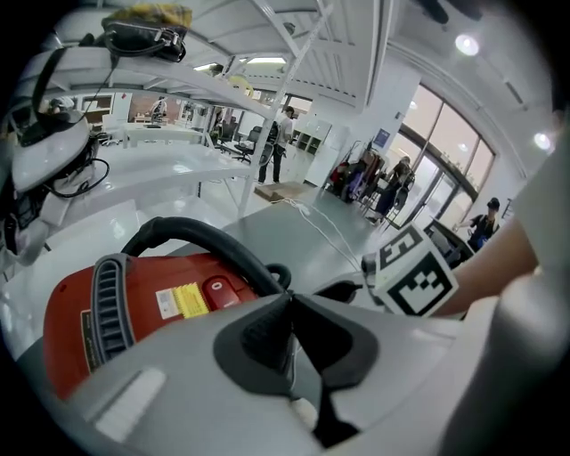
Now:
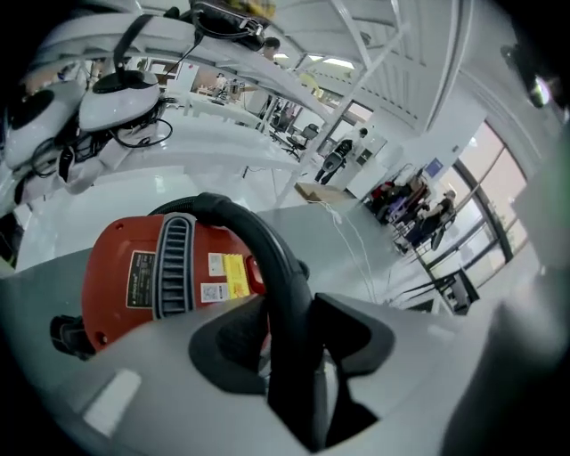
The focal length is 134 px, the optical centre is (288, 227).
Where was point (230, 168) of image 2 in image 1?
[182, 191]
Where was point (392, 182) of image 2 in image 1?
[346, 162]
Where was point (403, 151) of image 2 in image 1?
[350, 131]
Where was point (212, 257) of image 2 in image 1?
[161, 296]
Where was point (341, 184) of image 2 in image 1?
[299, 177]
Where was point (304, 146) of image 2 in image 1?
[253, 150]
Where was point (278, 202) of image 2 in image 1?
[241, 211]
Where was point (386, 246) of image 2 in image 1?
[359, 222]
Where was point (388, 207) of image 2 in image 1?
[349, 185]
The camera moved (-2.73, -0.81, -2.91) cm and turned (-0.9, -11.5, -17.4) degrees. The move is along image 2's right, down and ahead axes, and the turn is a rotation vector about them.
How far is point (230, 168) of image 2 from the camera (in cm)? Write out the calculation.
Same point in image 1: (182, 191)
Lens distortion: too large to triangulate
Estimated depth ≈ 131.9 cm
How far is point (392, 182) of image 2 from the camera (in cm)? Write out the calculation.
Same point in image 1: (346, 162)
Lens distortion: too large to triangulate
Estimated depth ≈ 266.0 cm
